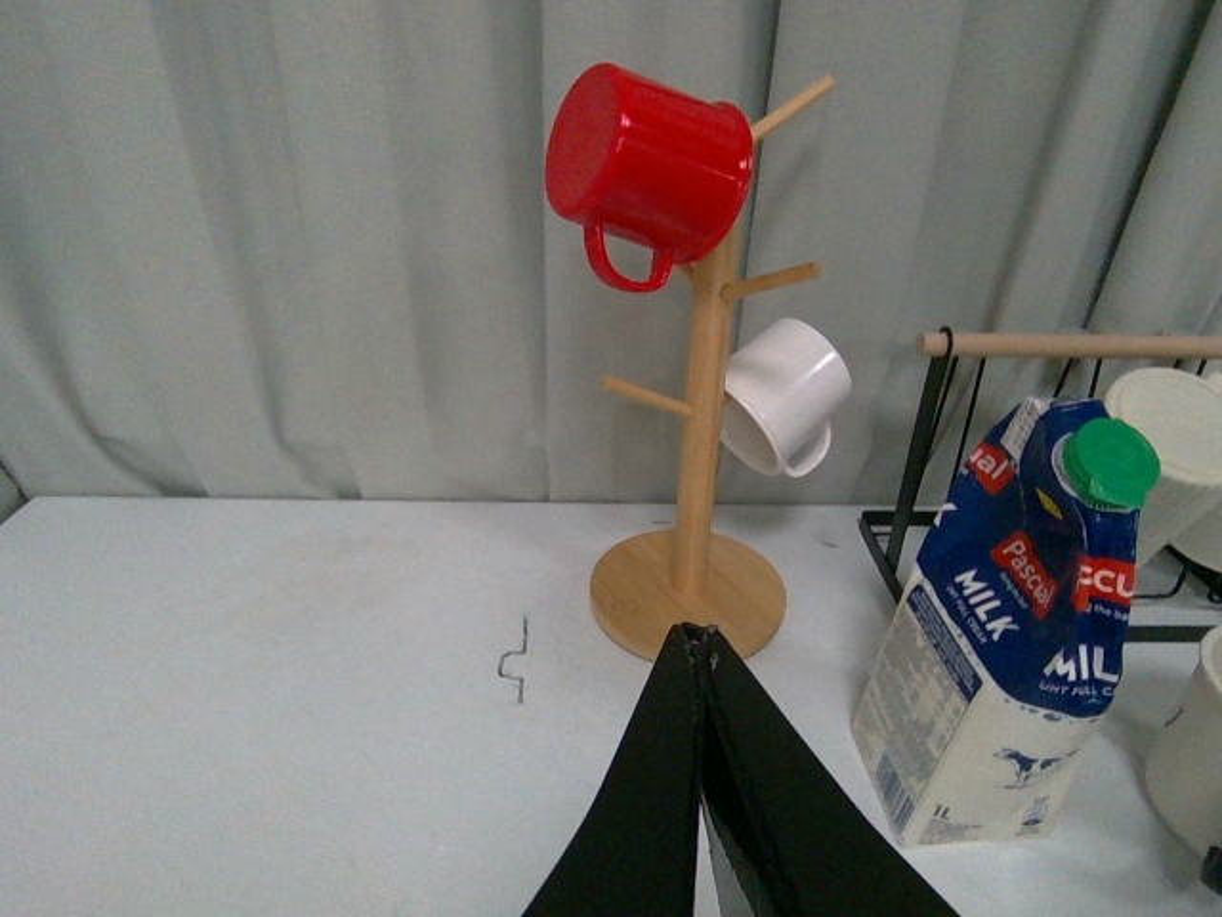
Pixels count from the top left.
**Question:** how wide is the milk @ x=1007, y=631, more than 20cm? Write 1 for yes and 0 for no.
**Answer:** 0

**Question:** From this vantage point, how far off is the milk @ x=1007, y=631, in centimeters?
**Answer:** approximately 30.4cm

